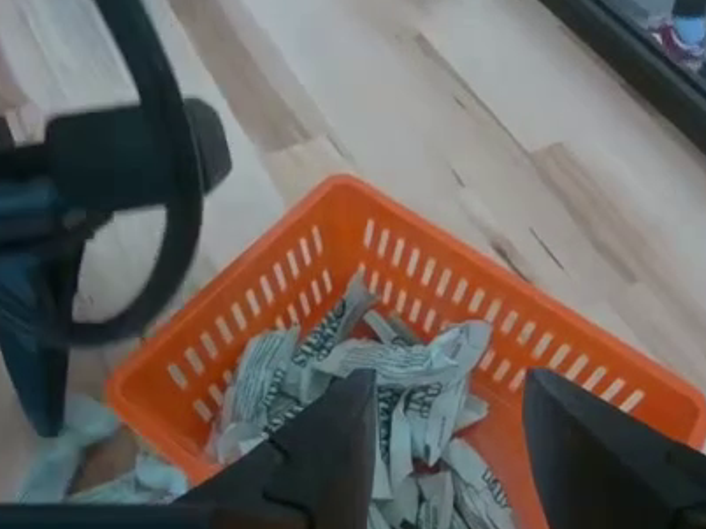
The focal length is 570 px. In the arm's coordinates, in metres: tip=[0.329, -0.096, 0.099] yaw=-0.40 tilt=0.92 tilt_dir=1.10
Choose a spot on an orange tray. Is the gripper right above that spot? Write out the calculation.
Orange tray: at (346, 232)
Going straight down, the gripper lands at: (399, 501)
Gap right in the picture ≈ -0.023 m
Gap up in the picture ≈ 0.096 m
Picture right, in the arm's axes = (cos(yaw), sin(yaw)) = (cos(-0.40), sin(-0.40)) = (0.921, -0.389)
Picture up, in the arm's axes = (-sin(yaw), cos(yaw)) = (0.389, 0.921)
Move = gap right × picture right + gap up × picture up = -0.023 × (0.921, -0.389) + 0.096 × (0.389, 0.921) = (0.016, 0.097) m
New position = tip + move = (0.329, -0.096) + (0.016, 0.097) = (0.345, 0.001) m
Distance to move = √(0.016² + 0.097²) = 0.098 m
Lined up (within 0.02 m)? 0.098 ≥ 0.02, so no
